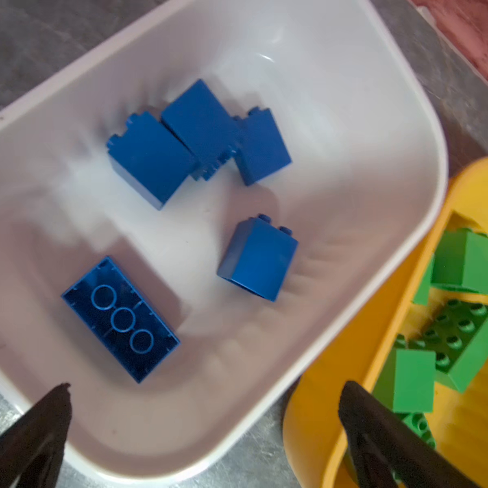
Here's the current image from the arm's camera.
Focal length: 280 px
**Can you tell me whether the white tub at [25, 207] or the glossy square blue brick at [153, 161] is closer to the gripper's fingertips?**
The glossy square blue brick

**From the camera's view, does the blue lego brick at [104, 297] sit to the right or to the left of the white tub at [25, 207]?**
Right

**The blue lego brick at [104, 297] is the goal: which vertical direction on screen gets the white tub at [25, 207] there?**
Down

